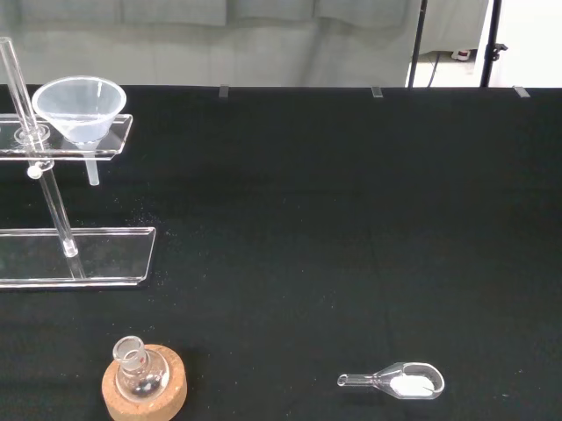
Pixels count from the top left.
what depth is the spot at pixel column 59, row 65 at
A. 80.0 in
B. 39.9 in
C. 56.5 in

C.

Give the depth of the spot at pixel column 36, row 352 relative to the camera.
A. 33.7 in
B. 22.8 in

B.

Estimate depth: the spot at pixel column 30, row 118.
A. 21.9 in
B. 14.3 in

A.

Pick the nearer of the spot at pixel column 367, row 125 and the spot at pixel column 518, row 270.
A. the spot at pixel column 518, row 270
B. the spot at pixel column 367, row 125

A.

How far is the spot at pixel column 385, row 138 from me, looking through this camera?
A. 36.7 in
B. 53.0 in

A.

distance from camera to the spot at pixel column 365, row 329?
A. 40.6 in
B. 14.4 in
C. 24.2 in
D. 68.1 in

C.

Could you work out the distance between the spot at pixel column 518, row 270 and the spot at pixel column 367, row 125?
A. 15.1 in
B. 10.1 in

A.

